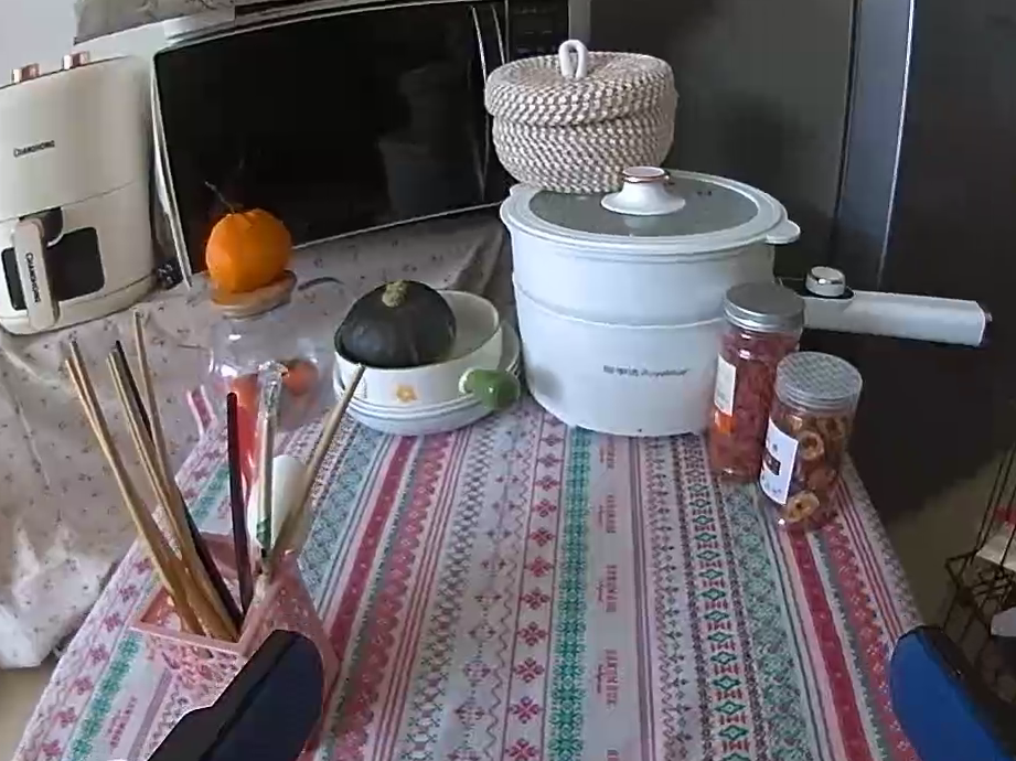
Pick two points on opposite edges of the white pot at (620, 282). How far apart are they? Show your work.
True size ≈ 21.6 cm
Opposite edges: (642, 169), (680, 432)
Size in the image = √((680 - 642)² + (432 - 169)²) = 266 px
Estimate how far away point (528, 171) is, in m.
0.55
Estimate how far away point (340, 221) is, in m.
0.66
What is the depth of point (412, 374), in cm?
52.1
